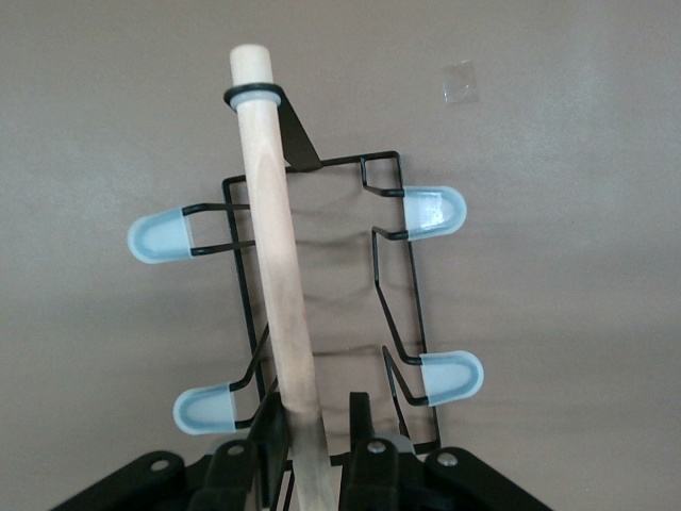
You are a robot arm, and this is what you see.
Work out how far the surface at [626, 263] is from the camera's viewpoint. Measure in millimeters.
That's 305 mm.
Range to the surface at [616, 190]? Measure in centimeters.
Roughly 30 cm.
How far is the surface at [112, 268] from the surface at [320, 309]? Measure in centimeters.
roughly 17 cm
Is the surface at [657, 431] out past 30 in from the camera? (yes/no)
no
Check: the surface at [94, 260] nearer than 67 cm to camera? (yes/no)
yes
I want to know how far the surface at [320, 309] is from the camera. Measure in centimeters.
About 32 cm from the camera.
